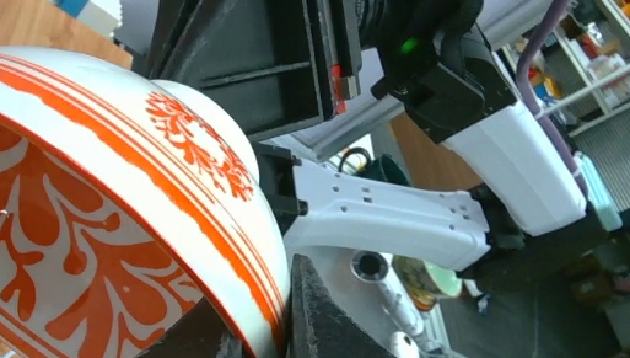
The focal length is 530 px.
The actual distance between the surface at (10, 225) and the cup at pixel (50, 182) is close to 18 mm.
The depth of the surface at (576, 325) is 4958 mm.
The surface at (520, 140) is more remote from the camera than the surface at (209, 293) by 302 mm.
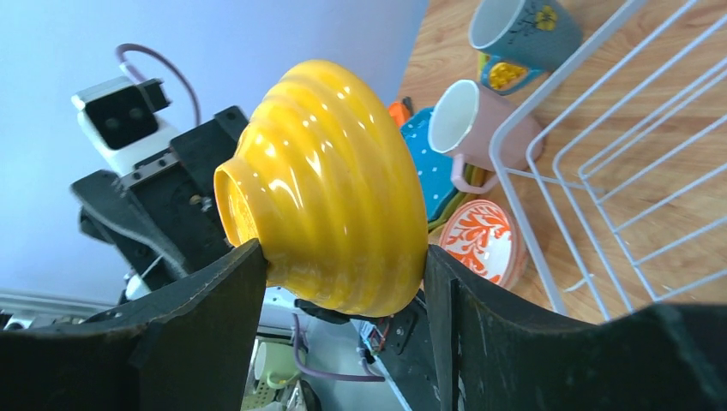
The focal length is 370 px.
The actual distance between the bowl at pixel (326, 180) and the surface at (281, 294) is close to 454 mm.
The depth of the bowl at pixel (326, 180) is 124 mm.
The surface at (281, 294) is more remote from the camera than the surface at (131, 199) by 302 mm.
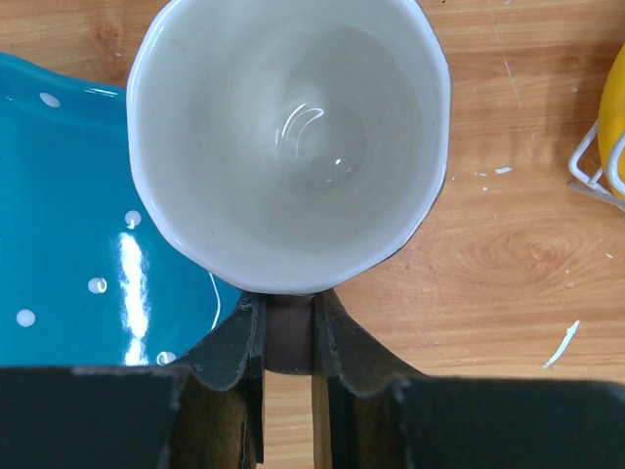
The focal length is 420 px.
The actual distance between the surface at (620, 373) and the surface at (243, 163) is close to 252 mm.
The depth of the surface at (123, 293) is 179 mm.
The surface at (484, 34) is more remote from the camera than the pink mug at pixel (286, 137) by 63 mm.
